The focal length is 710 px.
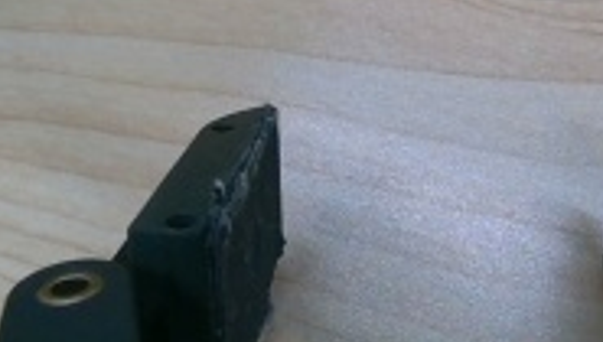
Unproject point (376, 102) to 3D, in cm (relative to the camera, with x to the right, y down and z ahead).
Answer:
(1.3, -1.2, 12.4)

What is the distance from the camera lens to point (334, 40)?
0.131 metres

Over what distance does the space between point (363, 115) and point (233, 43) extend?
29 mm

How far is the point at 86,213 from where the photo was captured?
0.122 metres

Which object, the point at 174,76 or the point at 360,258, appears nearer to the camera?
the point at 360,258

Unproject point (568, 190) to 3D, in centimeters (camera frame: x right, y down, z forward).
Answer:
(4.4, 0.3, 11.2)

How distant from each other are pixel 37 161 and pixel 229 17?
0.140 feet

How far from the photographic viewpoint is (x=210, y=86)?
13.0 cm

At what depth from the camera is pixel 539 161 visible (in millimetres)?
115

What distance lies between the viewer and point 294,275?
0.368 ft

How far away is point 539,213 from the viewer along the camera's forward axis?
0.111 meters

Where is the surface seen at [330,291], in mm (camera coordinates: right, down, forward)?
(5, 18, 110)

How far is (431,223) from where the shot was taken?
11.3cm

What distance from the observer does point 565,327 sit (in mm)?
103

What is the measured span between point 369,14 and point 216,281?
7.6 centimetres

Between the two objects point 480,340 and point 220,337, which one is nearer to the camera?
point 220,337

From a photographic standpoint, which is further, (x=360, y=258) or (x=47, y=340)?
(x=360, y=258)

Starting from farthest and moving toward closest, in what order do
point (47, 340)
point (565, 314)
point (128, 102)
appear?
1. point (128, 102)
2. point (565, 314)
3. point (47, 340)

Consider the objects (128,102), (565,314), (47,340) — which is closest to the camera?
(47,340)

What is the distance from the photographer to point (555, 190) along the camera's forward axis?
11.2cm

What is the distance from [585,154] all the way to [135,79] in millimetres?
81

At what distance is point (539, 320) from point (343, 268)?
0.031 m

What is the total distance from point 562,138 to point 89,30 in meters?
0.090
